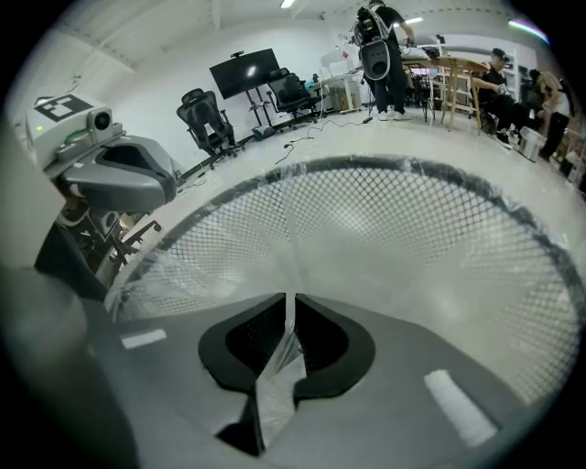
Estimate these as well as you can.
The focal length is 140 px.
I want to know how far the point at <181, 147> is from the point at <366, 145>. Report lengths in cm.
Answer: 344.0 centimeters
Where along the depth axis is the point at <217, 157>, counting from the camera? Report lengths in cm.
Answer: 187.8 centimeters
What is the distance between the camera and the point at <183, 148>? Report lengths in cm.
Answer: 225.9 centimeters
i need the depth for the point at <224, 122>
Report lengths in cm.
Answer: 149.9 centimeters
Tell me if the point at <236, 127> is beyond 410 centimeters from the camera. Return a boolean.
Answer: false
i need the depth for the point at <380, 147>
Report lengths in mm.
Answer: 676 millimeters
